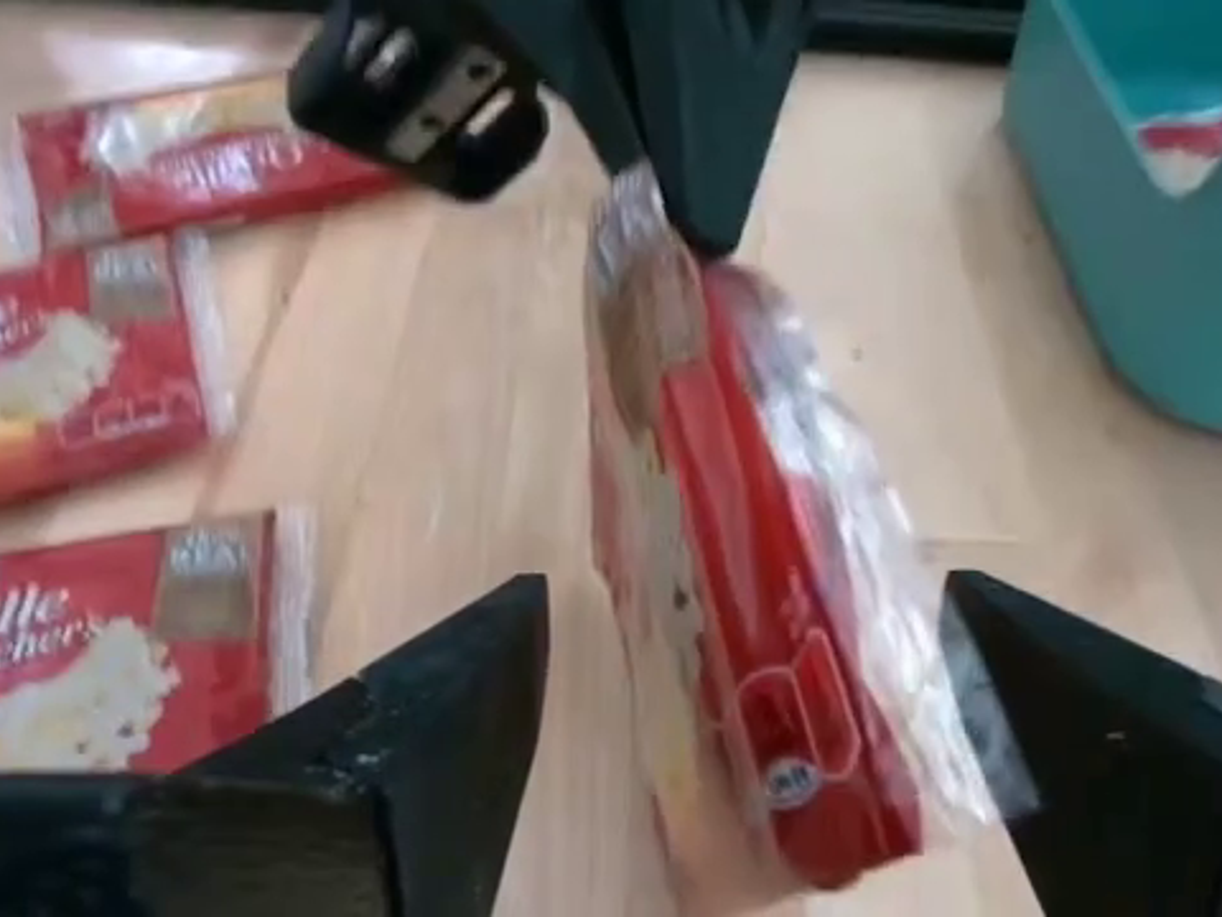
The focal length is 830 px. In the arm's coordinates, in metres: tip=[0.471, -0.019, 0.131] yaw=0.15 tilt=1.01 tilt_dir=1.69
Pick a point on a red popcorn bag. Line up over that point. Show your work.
Red popcorn bag: pixel (34, 373)
Spot straight below the gripper: (743, 602)
Offset right in the picture ≈ -0.218 m
Offset up in the picture ≈ 0.138 m
Picture right, in the arm's axes = (cos(yaw), sin(yaw)) = (cos(0.15), sin(0.15)) = (0.989, 0.149)
Picture up, in the arm's axes = (-sin(yaw), cos(yaw)) = (-0.149, 0.989)
Move = offset right × picture right + offset up × picture up = -0.218 × (0.989, 0.149) + 0.138 × (-0.149, 0.989) = (-0.236, 0.104) m
New position = tip + move = (0.471, -0.019) + (-0.236, 0.104) = (0.235, 0.085) m
Distance to move = √((-0.236)² + 0.104²) = 0.258 m
Lined up to begin with (within 0.02 m)? 0.258 ≥ 0.02, so no
